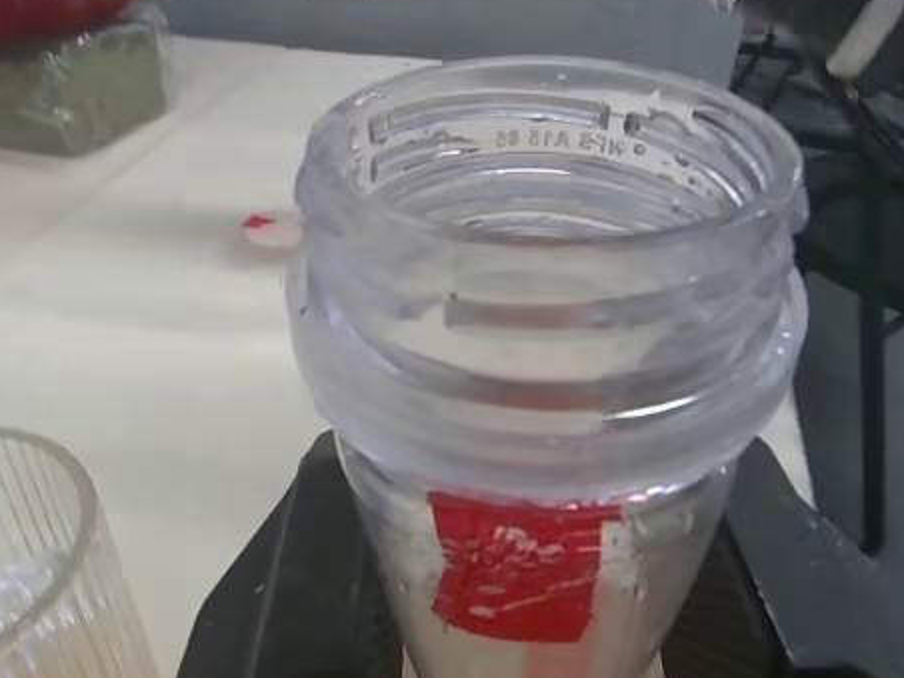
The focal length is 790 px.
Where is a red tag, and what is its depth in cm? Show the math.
Pixel: (519, 579)
Opposite edges: (446, 566), (597, 576)
Span in the image = sqrt((597 - 446)^2 + (576 - 566)^2) = 151 px
Physical span: about 1.1 cm
Depth = focal length * physical span / span in the image = 790 * 1.1 / 151 = 5.8 cm
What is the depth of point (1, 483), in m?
0.176
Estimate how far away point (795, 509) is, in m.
0.064
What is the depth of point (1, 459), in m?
0.174
